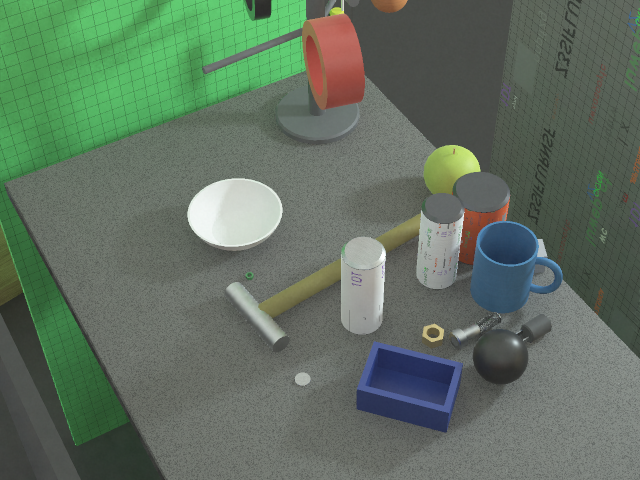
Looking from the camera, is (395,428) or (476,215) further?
(476,215)

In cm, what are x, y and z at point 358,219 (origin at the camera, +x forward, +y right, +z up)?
(150.2, 5.4, 2.9)

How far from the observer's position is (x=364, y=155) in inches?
62.60

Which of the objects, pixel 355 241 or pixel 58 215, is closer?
pixel 355 241

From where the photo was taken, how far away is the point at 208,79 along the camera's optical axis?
1771 millimetres

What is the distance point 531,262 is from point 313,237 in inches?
12.24

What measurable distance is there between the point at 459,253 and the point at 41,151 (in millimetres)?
693

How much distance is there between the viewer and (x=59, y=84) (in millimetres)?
1625

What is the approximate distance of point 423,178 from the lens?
61.25 inches

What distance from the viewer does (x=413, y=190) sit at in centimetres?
153.9

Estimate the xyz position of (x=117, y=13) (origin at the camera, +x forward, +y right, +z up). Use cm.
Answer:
(159.5, -30.0, 33.6)

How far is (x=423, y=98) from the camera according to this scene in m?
2.98

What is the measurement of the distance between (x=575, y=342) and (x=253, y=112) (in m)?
0.61

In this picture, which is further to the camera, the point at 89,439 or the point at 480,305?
the point at 89,439

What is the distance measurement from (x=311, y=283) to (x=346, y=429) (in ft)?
0.69

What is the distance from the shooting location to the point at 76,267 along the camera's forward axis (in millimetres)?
1448

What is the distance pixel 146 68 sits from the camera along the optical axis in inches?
66.54
